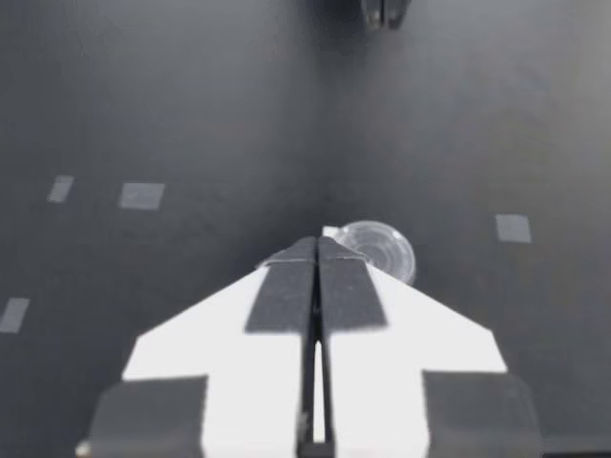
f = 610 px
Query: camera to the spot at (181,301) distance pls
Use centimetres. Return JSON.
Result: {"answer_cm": 32.3}
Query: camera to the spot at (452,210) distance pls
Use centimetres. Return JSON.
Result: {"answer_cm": 36.8}
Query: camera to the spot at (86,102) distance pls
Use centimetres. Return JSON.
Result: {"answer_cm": 39.7}
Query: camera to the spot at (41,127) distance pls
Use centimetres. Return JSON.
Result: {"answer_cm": 38.3}
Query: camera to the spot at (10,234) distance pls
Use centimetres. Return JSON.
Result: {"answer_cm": 34.0}
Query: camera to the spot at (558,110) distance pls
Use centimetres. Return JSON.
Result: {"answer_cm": 42.1}
